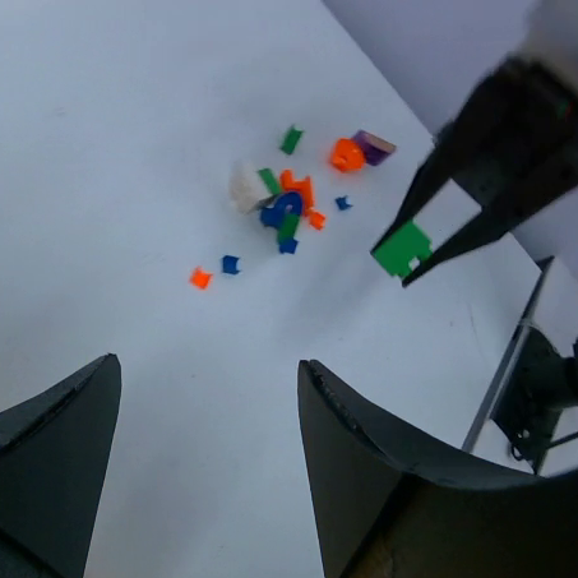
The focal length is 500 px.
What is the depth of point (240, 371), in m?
0.47
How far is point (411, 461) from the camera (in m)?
0.07
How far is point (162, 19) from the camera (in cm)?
58.9
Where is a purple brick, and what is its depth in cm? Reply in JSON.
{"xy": [377, 149], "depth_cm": 65.3}
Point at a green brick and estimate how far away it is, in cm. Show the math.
Location: (408, 245)
Edge pixels: (384, 269), (424, 233)
Apparent size = √((424 − 384)² + (269 − 233)²) = 54 px
Actual size ≈ 3.3 cm
Distance = focal length × actual size ÷ apparent size = 500 × 3.3 ÷ 54 = 30.6 cm
